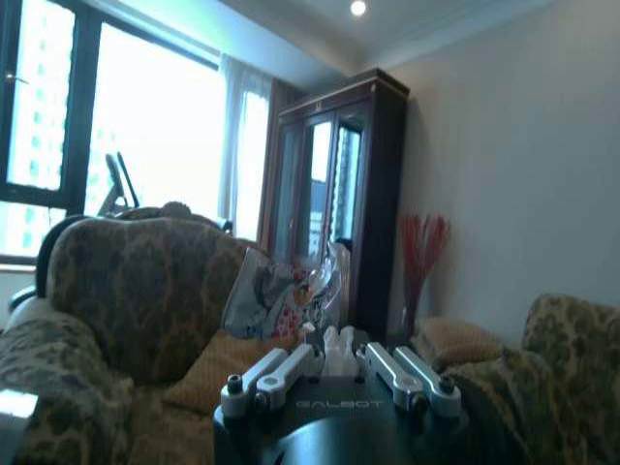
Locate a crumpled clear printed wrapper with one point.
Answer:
(286, 291)

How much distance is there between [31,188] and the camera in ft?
8.989

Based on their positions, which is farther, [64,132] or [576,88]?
[64,132]

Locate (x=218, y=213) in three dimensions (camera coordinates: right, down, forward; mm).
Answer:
(-1100, -195, 3598)

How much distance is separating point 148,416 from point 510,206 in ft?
7.141

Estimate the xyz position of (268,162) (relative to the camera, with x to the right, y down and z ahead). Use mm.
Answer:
(-560, -676, 3842)

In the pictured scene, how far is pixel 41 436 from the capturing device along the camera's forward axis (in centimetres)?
66.7

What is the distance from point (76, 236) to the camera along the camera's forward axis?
4.026 feet

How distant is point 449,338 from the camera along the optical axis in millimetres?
1785

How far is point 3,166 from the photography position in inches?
103.33

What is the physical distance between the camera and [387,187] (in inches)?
104.55

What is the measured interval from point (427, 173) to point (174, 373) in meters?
2.089

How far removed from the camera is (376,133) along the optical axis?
100.38 inches

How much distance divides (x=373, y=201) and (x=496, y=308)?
1040mm

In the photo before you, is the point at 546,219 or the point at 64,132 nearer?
the point at 546,219

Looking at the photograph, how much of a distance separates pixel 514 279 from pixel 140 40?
11.998ft

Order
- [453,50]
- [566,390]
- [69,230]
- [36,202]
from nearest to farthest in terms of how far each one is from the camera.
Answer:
1. [69,230]
2. [566,390]
3. [453,50]
4. [36,202]

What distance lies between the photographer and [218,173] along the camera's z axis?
3655 mm
